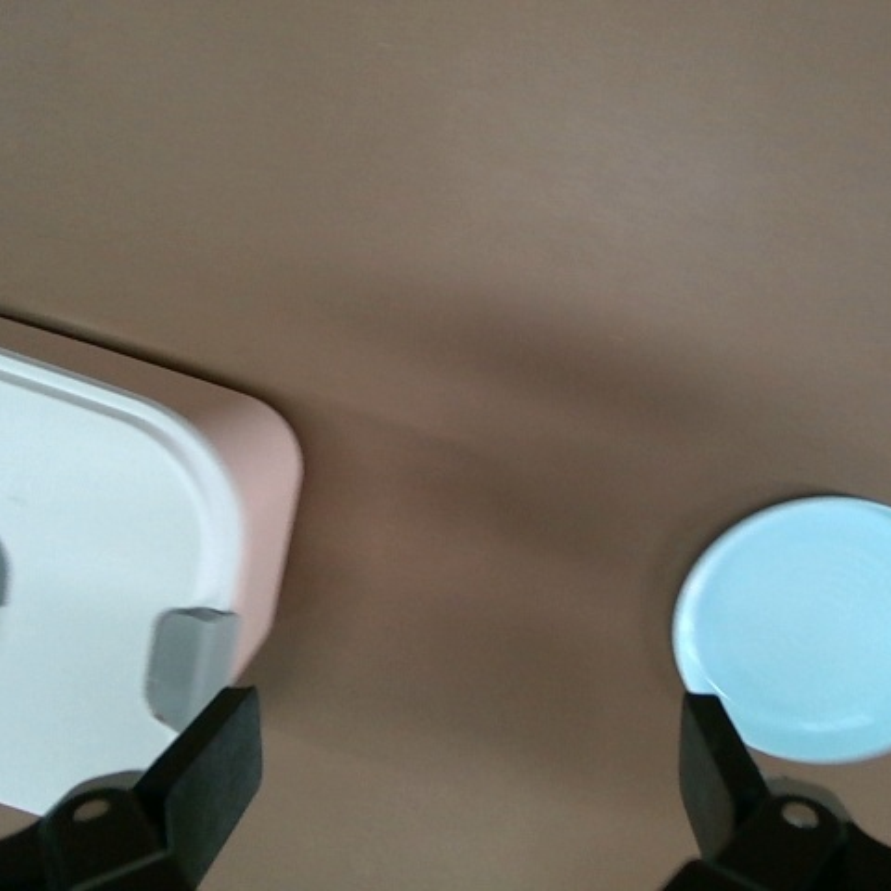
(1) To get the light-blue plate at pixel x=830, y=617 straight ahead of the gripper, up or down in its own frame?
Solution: Down
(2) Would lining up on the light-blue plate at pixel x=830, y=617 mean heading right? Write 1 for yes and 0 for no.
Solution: 1
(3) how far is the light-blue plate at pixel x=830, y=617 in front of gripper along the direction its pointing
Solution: About 28.8 centimeters
